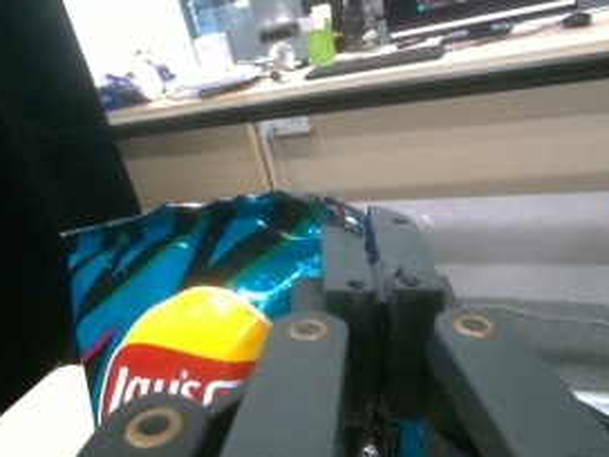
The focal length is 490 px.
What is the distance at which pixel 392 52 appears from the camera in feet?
4.97

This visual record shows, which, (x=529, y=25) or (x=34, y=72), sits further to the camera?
(x=529, y=25)

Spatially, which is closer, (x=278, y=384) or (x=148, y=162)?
(x=278, y=384)

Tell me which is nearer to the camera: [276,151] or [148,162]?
[276,151]

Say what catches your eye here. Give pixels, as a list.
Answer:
- chip bag (180, 283)

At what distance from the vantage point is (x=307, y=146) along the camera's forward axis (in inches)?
61.89

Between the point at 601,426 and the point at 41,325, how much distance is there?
5.119 feet

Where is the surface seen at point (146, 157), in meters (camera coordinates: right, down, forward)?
(-0.591, -0.266, 1.837)

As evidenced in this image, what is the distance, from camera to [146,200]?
195.4 centimetres

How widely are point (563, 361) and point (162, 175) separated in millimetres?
1464

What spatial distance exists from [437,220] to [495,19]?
2.734 ft

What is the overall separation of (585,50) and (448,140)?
0.59 meters

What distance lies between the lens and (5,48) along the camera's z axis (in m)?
1.20

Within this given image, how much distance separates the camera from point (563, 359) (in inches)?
50.27

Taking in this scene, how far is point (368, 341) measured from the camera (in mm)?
83

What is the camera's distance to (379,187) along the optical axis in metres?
1.55

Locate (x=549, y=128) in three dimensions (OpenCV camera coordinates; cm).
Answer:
(66.2, -26.9, 128.5)

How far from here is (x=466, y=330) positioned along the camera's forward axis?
0.234ft
